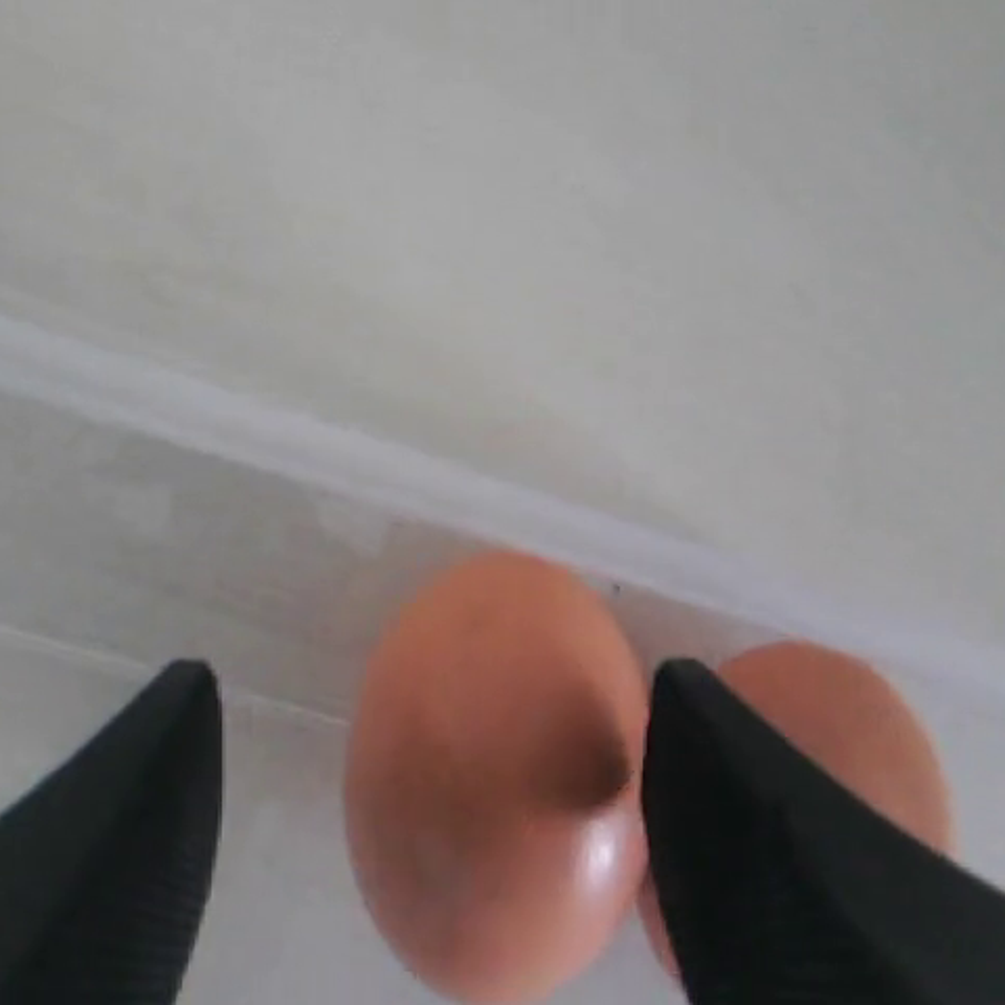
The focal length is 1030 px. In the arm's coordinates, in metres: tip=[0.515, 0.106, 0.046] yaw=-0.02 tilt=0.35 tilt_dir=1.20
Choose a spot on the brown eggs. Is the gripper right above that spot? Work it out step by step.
Brown eggs: pixel (482, 796)
Going straight down, the gripper lands at: (436, 721)
Gap right in the picture ≈ 0.005 m
Gap up in the picture ≈ -0.008 m
Picture right, in the arm's axes = (cos(yaw), sin(yaw)) = (cos(-0.02), sin(-0.02)) = (1.000, -0.020)
Picture up, in the arm's axes = (-sin(yaw), cos(yaw)) = (0.020, 1.000)
Move = gap right × picture right + gap up × picture up = 0.005 × (1.000, -0.020) + (-0.008) × (0.020, 1.000) = (0.005, -0.008) m
Target = tip + move = (0.515, 0.106) + (0.005, -0.008) = (0.520, 0.098) m
Length of the move = √(0.005² + (-0.008)²) = 0.009 m
Lined up (within 0.02 m)? 0.009 < 0.02, so yes
